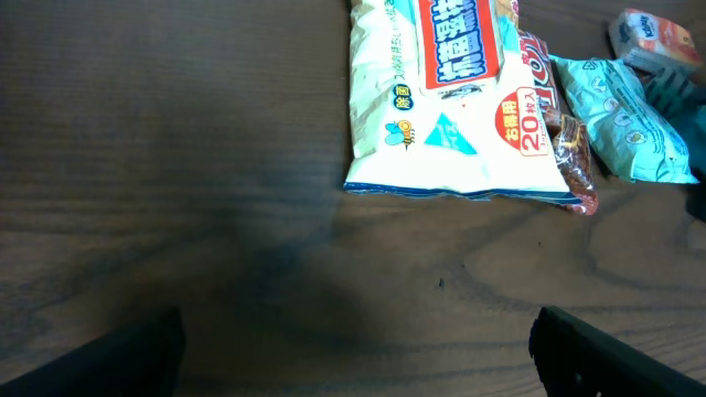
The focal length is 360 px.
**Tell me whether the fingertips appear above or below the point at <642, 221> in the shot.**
In the shot, the fingertips are below the point at <642, 221>.

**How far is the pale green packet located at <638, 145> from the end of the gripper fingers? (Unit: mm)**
The distance from the fingertips to the pale green packet located at <638, 145> is 256 mm.

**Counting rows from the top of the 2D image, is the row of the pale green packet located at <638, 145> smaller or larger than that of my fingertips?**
The row number is smaller for the pale green packet located at <638, 145>.

